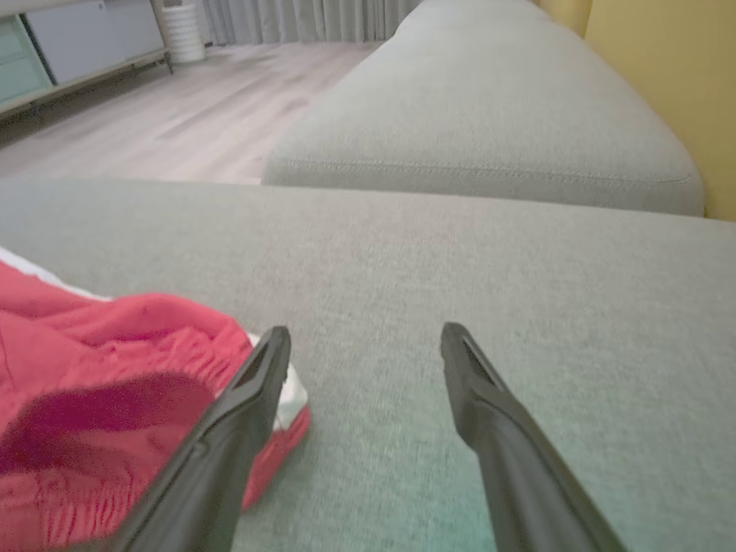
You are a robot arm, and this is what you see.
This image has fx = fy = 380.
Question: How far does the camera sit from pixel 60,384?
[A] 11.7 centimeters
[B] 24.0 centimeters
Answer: A

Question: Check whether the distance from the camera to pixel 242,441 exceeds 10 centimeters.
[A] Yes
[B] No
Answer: B

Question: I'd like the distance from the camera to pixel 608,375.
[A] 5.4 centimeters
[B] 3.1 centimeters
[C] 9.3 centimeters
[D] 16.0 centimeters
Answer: D

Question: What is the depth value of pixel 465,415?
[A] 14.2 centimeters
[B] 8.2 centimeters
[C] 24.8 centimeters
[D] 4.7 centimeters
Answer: B

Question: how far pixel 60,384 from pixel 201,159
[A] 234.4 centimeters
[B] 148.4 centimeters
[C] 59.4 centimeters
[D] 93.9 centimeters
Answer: B

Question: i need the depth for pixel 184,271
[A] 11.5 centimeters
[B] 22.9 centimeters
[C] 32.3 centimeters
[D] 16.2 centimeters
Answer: B

